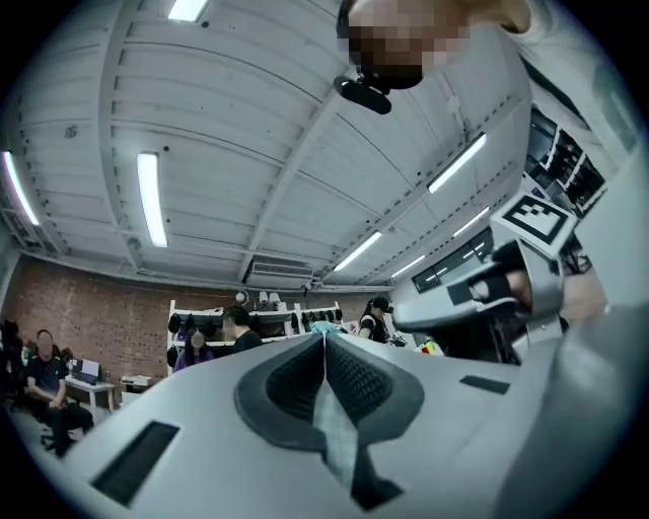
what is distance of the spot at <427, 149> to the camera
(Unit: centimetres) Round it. Roughly 164 centimetres.
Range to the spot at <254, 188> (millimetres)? Roughly 1652 millimetres.
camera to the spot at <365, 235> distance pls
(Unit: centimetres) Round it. Roughly 302 centimetres.
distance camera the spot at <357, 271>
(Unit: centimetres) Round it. Roughly 460 centimetres.
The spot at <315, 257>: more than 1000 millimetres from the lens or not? Yep.
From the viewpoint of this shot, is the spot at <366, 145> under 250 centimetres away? Yep.
